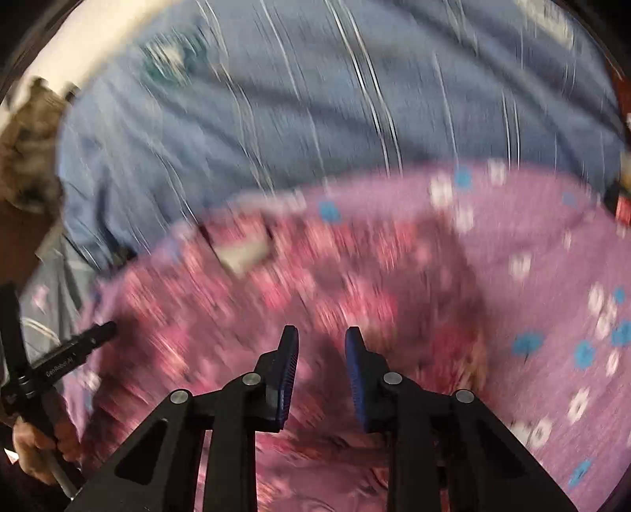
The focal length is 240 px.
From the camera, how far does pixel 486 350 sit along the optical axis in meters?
0.12

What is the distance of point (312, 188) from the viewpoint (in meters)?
0.26

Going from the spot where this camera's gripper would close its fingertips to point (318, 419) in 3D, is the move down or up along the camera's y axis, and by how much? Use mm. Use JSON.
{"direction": "down", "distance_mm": 51}

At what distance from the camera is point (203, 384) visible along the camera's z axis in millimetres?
150

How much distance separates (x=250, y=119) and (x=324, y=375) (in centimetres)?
26.4

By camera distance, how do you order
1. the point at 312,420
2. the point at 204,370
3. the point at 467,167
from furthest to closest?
the point at 467,167 → the point at 204,370 → the point at 312,420

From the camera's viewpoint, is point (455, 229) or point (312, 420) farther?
point (455, 229)

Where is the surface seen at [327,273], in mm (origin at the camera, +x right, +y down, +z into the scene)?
(5, 3, 189)

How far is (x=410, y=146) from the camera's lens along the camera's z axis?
217 millimetres

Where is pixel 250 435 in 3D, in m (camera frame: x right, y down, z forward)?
(-0.020, 0.048, 0.057)

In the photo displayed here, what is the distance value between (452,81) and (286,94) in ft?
0.59

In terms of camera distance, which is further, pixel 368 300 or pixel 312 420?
pixel 368 300

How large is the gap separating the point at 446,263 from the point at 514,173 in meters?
0.15

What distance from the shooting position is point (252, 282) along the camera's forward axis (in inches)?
7.91

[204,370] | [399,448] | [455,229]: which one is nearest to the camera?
[399,448]

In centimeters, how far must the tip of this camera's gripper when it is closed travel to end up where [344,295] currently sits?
4.8

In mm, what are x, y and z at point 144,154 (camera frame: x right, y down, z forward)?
(-256, -169, 256)

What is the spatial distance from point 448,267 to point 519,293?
0.210 ft

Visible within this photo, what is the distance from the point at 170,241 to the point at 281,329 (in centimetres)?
26.4

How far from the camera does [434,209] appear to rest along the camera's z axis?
19.8cm

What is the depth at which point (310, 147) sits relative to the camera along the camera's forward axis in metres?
0.24

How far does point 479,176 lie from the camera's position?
19.6 cm

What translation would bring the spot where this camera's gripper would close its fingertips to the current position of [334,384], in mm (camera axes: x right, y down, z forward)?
(8, 33, 5)

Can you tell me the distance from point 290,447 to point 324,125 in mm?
279

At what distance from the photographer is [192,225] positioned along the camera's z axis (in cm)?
30.5

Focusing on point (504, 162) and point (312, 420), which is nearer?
point (312, 420)

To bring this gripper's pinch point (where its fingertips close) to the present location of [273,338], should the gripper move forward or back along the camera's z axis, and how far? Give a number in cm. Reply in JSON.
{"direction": "forward", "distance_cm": 3.3}
